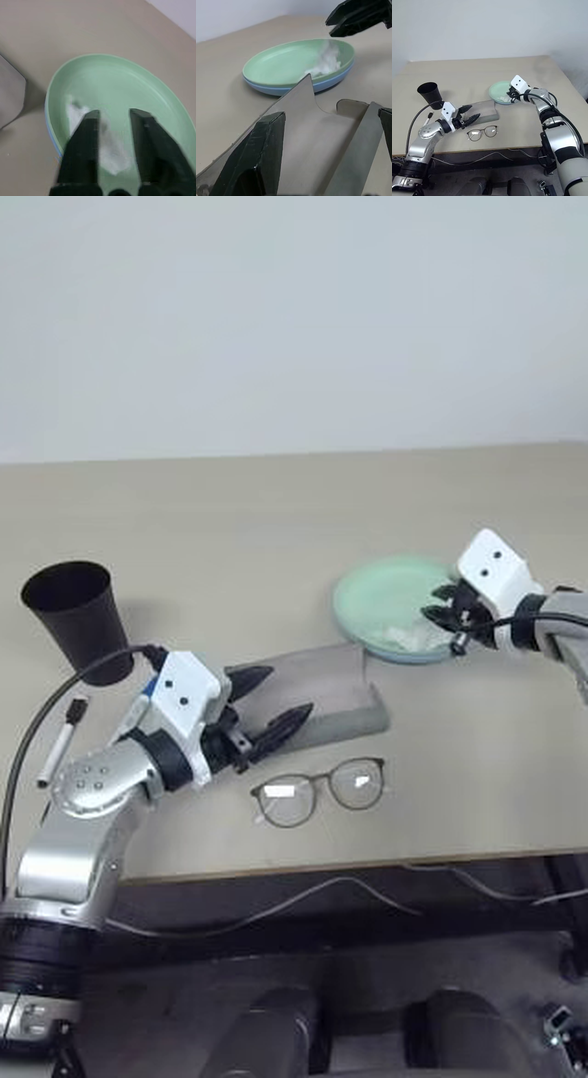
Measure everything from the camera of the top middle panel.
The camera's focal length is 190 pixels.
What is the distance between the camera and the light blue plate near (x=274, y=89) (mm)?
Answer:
approx. 250 mm
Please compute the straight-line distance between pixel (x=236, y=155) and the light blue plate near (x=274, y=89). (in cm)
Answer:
approx. 18.5 cm
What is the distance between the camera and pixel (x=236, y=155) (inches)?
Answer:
approx. 2.7 in
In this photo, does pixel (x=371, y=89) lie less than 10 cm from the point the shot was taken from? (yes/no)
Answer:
no
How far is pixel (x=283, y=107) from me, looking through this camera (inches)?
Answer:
approx. 7.2 in
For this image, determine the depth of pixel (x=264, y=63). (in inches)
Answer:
approx. 14.3 in
